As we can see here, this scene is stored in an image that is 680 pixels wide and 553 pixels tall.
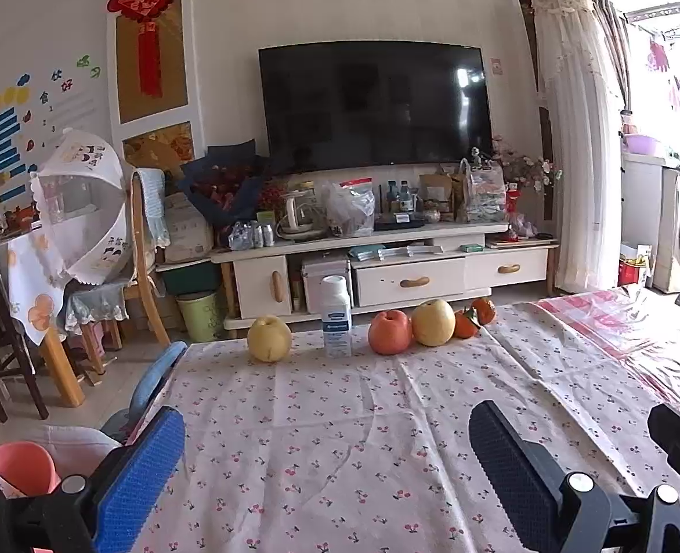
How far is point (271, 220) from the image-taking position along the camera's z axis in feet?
5.426

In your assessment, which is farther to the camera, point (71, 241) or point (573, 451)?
point (71, 241)

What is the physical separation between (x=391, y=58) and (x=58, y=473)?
2.037m

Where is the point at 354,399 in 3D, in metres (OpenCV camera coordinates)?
(0.021, 0.171, 0.477)

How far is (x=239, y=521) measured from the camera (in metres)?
0.281

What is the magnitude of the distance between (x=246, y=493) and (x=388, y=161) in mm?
1704

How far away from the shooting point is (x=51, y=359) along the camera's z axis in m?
1.085

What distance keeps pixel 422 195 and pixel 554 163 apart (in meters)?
0.814

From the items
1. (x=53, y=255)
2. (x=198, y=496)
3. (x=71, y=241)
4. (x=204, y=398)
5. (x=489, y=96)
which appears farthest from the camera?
(x=489, y=96)

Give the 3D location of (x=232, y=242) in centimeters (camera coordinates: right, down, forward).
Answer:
(-47.2, -15.6, 151.8)

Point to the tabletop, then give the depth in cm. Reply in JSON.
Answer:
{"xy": [332, 487], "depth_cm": 32.6}

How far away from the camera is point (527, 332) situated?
1.955 ft

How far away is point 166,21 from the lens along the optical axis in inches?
55.81

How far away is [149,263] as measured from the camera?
4.898ft

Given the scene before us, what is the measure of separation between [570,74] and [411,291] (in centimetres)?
148.5

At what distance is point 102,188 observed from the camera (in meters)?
1.287

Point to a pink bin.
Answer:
(0, 467)

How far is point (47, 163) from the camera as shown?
3.181 ft

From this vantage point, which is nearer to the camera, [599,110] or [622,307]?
[622,307]
